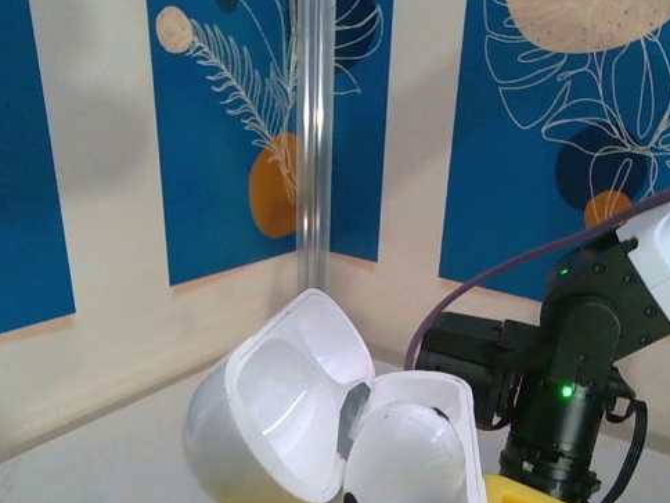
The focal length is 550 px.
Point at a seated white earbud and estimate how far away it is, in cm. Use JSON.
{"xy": [404, 467], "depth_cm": 6.5}
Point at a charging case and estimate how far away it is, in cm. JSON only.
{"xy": [276, 410], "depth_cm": 6.8}
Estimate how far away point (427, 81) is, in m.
0.764
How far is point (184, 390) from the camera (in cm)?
71.7
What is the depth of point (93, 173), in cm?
59.4
